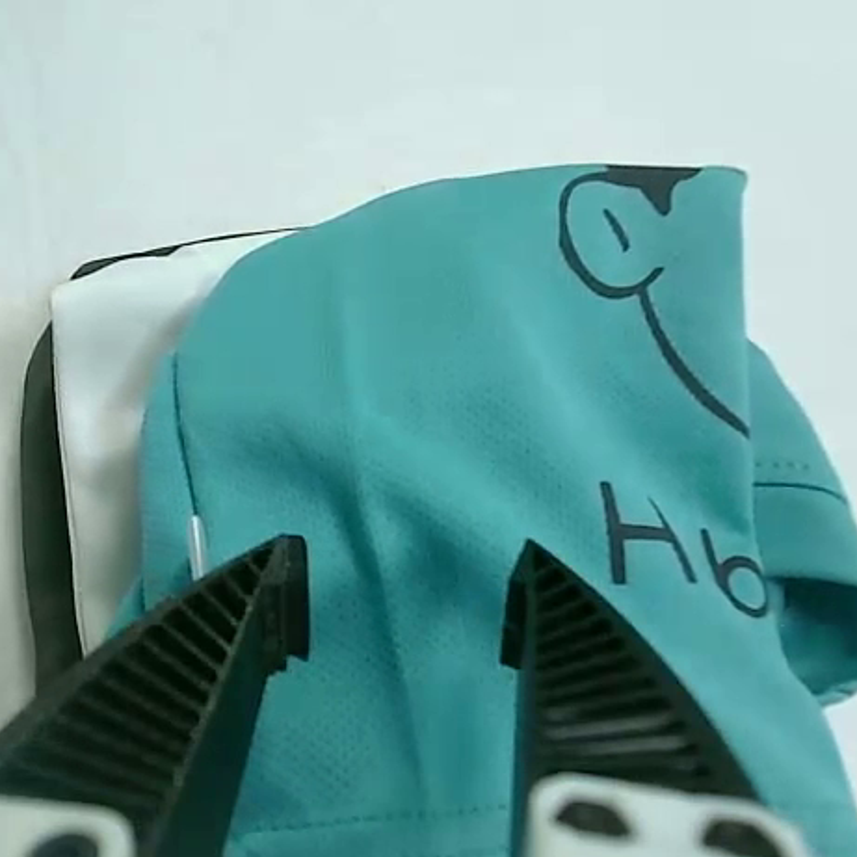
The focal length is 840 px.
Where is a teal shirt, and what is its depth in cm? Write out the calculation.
Pixel: (465, 370)
Opposite edges: (142, 528), (856, 528)
Size in pixels = 856 - 142 = 714 px
Physical size ≈ 13.8 cm
Depth = focal length × physical size / size in pixels = 840 × 13.8 / 714 = 16.2 cm
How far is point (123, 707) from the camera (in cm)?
9.3
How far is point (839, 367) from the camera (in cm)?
25.0
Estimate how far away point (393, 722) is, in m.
0.13
